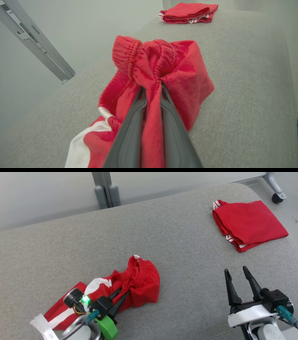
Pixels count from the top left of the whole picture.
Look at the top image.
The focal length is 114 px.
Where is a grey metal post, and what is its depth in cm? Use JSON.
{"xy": [36, 39], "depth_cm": 45.7}
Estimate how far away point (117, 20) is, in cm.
72.5
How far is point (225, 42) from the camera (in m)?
0.276
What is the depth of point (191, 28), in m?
0.362
